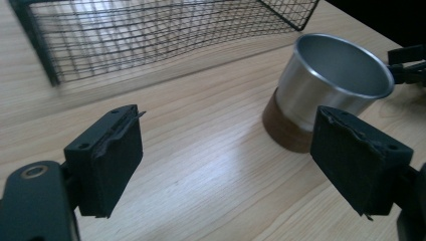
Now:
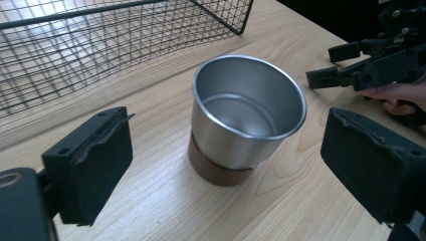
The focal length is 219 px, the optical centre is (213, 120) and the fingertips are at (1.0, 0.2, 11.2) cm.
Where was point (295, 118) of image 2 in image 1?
[380, 89]
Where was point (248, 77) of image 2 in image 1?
[329, 57]
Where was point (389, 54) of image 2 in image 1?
out of view
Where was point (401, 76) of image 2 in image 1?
out of view
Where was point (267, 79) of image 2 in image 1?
[348, 60]
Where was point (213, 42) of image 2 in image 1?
[274, 35]
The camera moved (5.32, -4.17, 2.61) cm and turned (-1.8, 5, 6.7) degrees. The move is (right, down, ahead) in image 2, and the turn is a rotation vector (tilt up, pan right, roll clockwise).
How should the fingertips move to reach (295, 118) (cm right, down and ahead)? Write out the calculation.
Match in image 1: (380, 89)
Lens distortion: small
With the camera's turn undone = (380, 89) rotated by (1.8, -5, -6.7) degrees = (348, 67)
Disparity in x = 348 - 295 = 53 px
Pixels from centre = 348 - 213 = 135 px
Depth = (focal length × move right - pixels from centre × move ahead) / disparity = (219 × 5.32 - 135 × 2.61) / 53 = (1165.08 - 352.35) / 53 = 812.73 / 53 = 15.3 cm
Right of the camera = (x - centre x) × depth / focal length = (295 - 213) × 15.3 / 219 = 5.7 cm
Down from the camera = (y - centre y) × depth / focal length = (118 - 120) × 15.3 / 219 = -0.1 cm
Offset = (right, down, depth) - fingertips = (5.7, -0.1, 15.3) - (1.0, 0.2, 11.2) = (4.7, -0.3, 4.1) cm
Would the fingertips close on that exact spot? no
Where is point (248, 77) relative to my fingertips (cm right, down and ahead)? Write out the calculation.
Match in image 1: (329, 57)
Lens distortion: small
With the camera's turn undone = (329, 57) rotated by (1.8, -5, -6.7) degrees = (298, 40)
Disparity in x = 298 - 248 = 50 px
Pixels from centre = 298 - 213 = 85 px
Depth = (focal length × move right - pixels from centre × move ahead) / disparity = (219 × 5.32 - 85 × 2.61) / 50 = (1165.08 - 221.85) / 50 = 943.23 / 50 = 18.9 cm
Right of the camera = (x - centre x) × depth / focal length = (248 - 213) × 18.9 / 219 = 3.0 cm
Down from the camera = (y - centre y) × depth / focal length = (77 - 120) × 18.9 / 219 = -3.7 cm
Offset = (right, down, depth) - fingertips = (3.0, -3.7, 18.9) - (1.0, 0.2, 11.2) = (2.0, -3.9, 7.7) cm
Would the fingertips close on that exact spot? no
